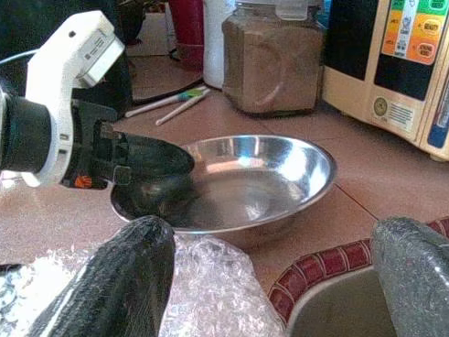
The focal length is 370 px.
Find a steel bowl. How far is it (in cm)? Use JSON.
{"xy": [251, 183], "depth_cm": 33.4}
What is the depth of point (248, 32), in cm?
42.9
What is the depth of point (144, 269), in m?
0.075
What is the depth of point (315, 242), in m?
0.272
